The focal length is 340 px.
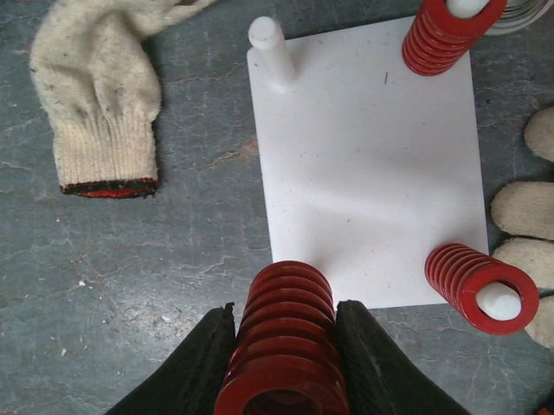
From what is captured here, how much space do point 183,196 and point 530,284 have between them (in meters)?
0.188

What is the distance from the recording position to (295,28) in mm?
203

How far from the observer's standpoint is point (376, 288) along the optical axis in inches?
7.60

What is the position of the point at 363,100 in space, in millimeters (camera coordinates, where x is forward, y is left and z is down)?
(187, -49, -59)

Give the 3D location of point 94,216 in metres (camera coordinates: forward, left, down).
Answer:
(0.232, 0.125, 0.007)

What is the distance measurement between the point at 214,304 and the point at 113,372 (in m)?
0.093

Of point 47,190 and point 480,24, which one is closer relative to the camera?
point 480,24

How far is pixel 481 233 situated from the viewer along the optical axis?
182 millimetres

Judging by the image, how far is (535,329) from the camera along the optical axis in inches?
7.30

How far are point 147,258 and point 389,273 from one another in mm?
156

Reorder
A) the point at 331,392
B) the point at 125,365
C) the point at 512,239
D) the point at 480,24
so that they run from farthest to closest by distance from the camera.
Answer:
the point at 125,365 > the point at 512,239 > the point at 480,24 > the point at 331,392

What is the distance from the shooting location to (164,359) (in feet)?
0.759

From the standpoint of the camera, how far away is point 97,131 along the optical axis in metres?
0.212

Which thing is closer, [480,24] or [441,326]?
[480,24]

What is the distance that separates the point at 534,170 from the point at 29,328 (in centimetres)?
35.1

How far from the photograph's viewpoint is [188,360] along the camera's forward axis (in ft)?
0.202

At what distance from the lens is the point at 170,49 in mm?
216

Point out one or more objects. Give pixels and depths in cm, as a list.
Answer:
- white base plate (372, 163): 18.8 cm
- large red spring (285, 337): 8.1 cm
